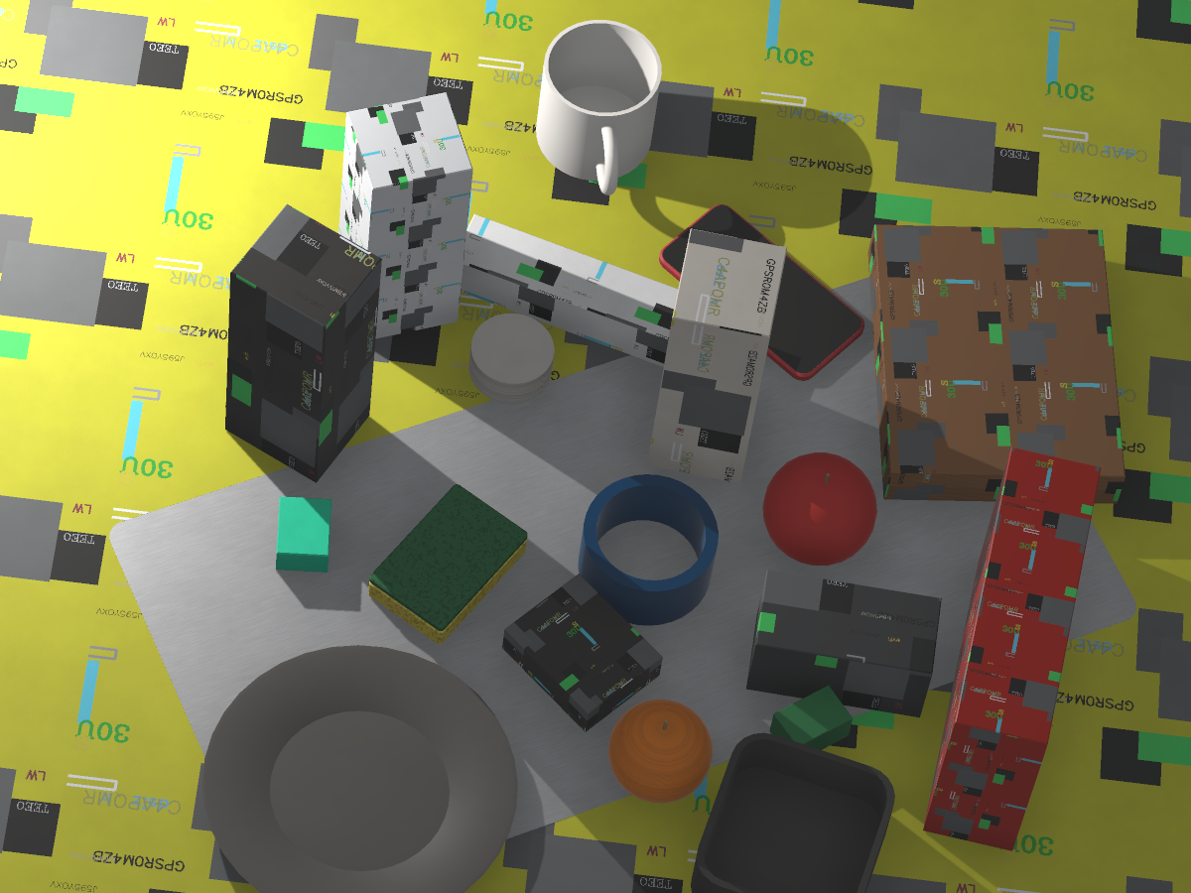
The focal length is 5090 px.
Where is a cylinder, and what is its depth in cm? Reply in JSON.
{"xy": [511, 358], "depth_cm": 360.1}
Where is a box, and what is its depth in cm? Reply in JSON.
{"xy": [1012, 649], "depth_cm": 336.0}
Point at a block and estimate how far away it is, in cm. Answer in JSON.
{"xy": [304, 534], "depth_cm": 351.6}
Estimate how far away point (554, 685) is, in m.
3.474
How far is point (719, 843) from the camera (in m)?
3.441
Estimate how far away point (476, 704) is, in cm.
346.9
